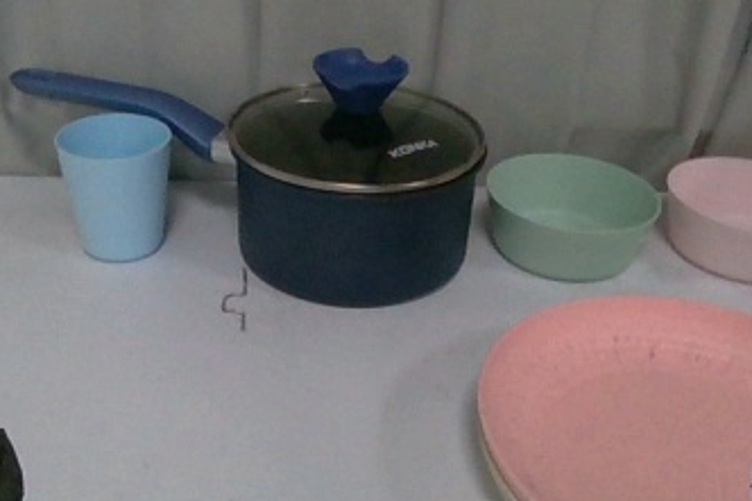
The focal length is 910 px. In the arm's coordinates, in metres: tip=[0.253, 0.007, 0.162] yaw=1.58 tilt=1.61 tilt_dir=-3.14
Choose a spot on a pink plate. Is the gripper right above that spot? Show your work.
Pink plate: at (714, 440)
Going straight down, the gripper lands: below the image
Offset right in the image ≈ 0.226 m
Offset up in the image ≈ 0.286 m
Image right, in the arm's axes = (cos(yaw), sin(yaw)) = (cos(1.58), sin(1.58)) = (-0.009, 1.000)
Image up, in the arm's axes = (-sin(yaw), cos(yaw)) = (-1.000, -0.009)
Move = offset right × image right + offset up × image up = 0.226 × (-0.009, 1.000) + 0.286 × (-1.000, -0.009) = (-0.288, 0.223) m
New position = tip + move = (0.253, 0.007) + (-0.288, 0.223) = (-0.035, 0.230) m
Distance to move = √((-0.288)² + 0.223²) = 0.364 m
Lined up (within 0.02 m)? 0.364 ≥ 0.02, so no
